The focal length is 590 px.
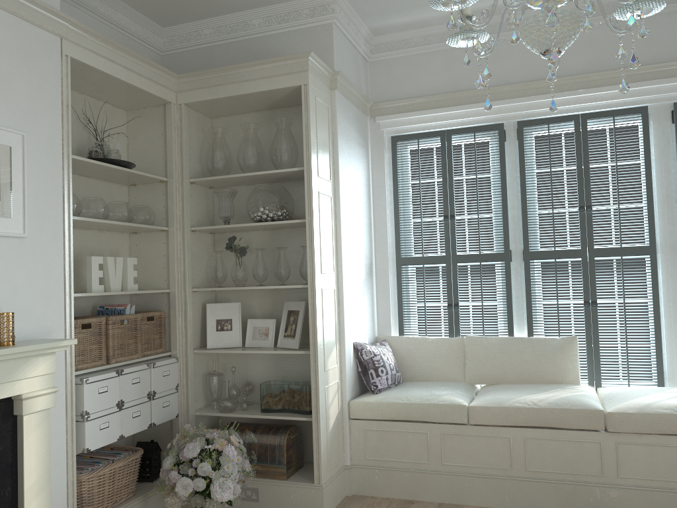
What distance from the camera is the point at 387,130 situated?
185 inches

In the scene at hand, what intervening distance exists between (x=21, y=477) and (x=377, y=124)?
11.2 ft

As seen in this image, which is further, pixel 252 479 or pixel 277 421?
pixel 277 421

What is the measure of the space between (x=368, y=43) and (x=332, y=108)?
3.34ft

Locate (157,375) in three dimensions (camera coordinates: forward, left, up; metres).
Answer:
(3.57, 1.10, -0.74)

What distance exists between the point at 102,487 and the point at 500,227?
3.11 m

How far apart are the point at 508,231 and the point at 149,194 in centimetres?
256

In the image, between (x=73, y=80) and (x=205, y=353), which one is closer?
(x=73, y=80)

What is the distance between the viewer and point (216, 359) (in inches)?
165

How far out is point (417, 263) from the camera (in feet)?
14.9

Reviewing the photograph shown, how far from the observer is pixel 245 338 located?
4.13 metres

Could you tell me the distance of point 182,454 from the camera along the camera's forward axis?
324cm

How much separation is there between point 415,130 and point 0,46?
2.89m

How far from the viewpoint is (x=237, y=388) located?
4.03 meters

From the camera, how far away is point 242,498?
3.66 metres

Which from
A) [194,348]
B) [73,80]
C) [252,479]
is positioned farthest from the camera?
[194,348]

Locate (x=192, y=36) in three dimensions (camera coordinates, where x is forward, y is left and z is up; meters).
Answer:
(4.35, 1.09, 1.61)

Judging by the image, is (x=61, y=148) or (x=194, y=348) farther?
(x=194, y=348)

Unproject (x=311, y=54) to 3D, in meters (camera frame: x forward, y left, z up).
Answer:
(3.58, 0.17, 1.22)

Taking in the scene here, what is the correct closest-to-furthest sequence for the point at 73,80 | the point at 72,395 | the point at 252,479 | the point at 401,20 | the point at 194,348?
the point at 72,395, the point at 73,80, the point at 252,479, the point at 194,348, the point at 401,20

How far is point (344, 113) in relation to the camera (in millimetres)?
4129

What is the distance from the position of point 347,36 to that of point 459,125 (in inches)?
42.3

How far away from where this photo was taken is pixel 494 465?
358 cm
